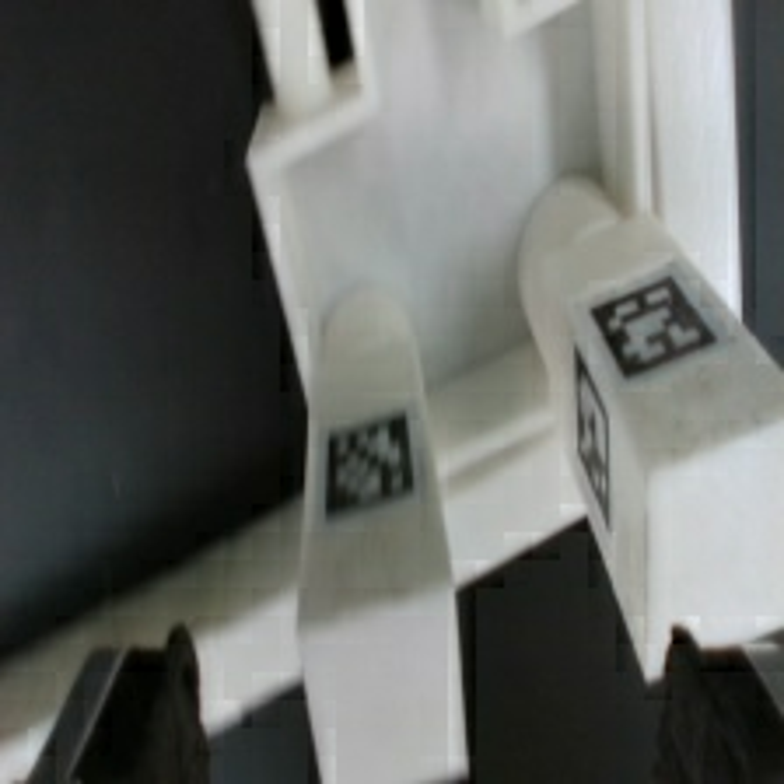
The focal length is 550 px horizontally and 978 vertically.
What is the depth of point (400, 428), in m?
0.135
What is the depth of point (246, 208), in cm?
17.3
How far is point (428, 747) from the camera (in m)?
0.115
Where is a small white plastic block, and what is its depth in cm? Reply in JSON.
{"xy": [376, 593], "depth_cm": 10.7}
